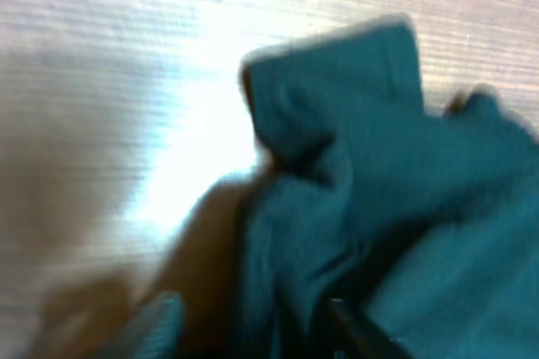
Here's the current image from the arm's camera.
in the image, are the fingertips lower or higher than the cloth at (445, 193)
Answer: lower
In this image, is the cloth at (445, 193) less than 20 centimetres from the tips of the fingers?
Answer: yes
